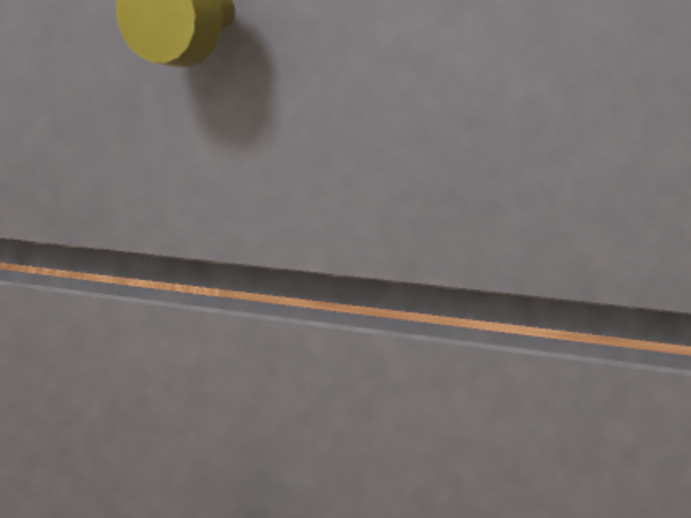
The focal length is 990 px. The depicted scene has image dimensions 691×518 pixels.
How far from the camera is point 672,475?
0.249m

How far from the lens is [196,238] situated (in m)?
0.300

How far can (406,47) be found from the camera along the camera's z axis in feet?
0.826

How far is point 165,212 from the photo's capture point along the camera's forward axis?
0.992 ft

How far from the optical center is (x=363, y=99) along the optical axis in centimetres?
26.2

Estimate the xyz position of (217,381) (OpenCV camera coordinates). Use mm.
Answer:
(-39, 37, 311)

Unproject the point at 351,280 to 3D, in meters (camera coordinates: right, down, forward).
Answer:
(0.002, 0.006, 0.293)

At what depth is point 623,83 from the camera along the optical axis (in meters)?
0.228

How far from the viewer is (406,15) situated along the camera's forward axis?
0.249 meters

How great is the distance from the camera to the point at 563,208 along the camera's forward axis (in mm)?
243

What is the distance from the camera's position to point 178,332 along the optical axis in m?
0.313

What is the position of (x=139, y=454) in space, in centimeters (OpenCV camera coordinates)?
(-6.6, 6.3, 33.4)
